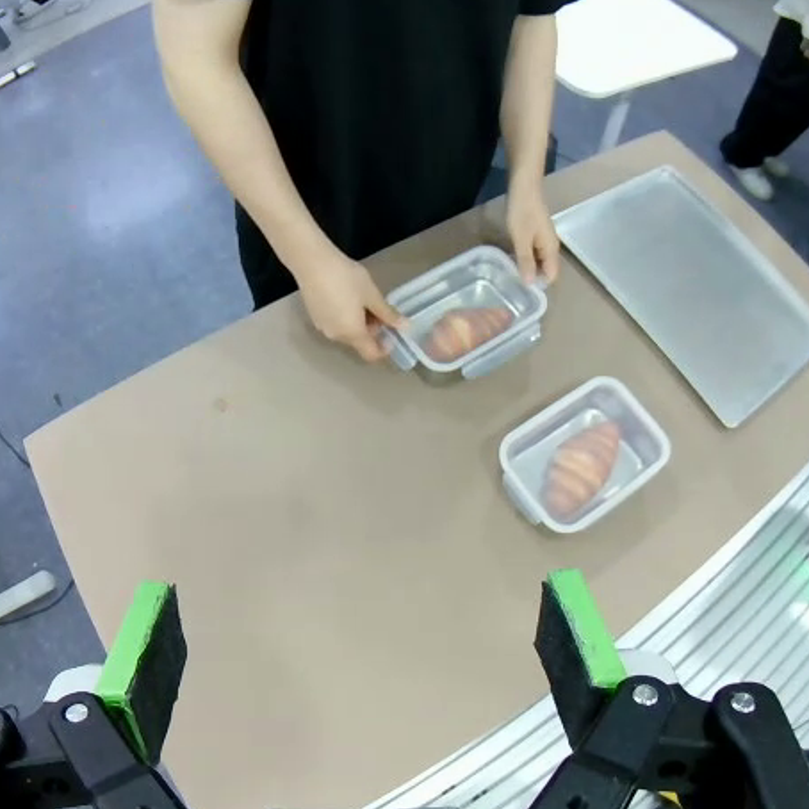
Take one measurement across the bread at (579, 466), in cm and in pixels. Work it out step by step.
Actual size: about 6.8 cm
Edges: (555, 454), (606, 480)
Size in the image = sqrt((606 - 555)^2 + (480 - 454)^2) = 57 px
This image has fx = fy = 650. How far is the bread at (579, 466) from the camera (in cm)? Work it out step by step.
Distance = focal length * actual size / size in the image = 650 * 6.8 / 57 = 77.5 cm
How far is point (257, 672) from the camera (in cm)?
65.9
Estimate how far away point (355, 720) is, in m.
0.636
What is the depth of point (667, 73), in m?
1.137
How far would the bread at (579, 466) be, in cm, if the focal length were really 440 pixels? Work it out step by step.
Distance = focal length * actual size / size in the image = 440 * 6.8 / 57 = 52.5 cm
